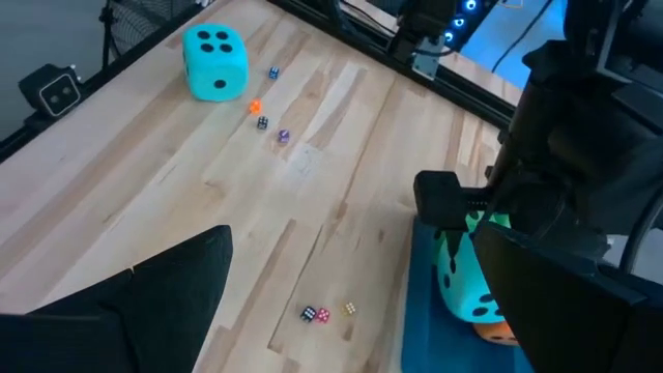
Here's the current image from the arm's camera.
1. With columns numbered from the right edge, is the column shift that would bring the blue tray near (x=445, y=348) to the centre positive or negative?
Positive
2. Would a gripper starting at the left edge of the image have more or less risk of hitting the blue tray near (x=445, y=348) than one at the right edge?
Less
